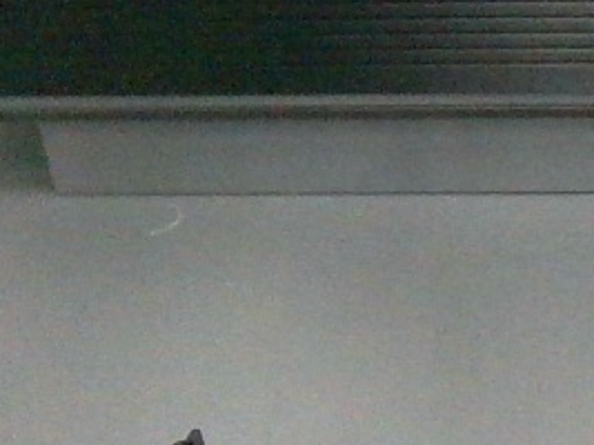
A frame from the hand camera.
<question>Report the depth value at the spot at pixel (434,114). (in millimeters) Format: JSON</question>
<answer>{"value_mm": 1314}</answer>
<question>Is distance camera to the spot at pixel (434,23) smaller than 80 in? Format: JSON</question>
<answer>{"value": true}</answer>
